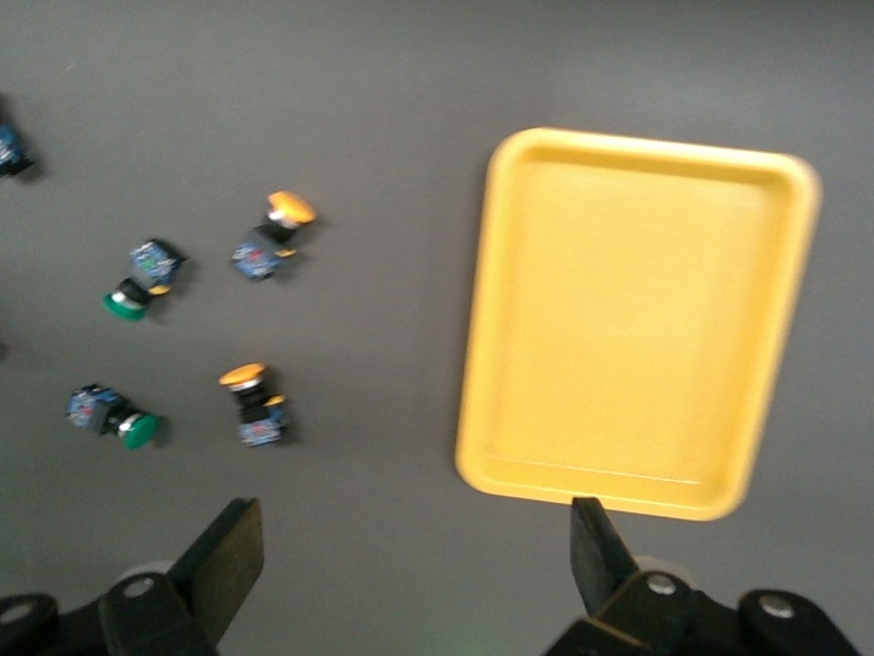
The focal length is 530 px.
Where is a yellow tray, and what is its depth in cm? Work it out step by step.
Position in the image: (637, 320)
Edges: (615, 510), (659, 141)
Size in the image = √((659 − 615)² + (510 − 141)²) = 372 px
Actual size ≈ 33.4 cm
Distance = focal length × actual size ÷ size in the image = 530 × 33.4 ÷ 372 = 47.6 cm
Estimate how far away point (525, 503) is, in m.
0.539
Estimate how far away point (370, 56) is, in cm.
46.2
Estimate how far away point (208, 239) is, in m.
0.511
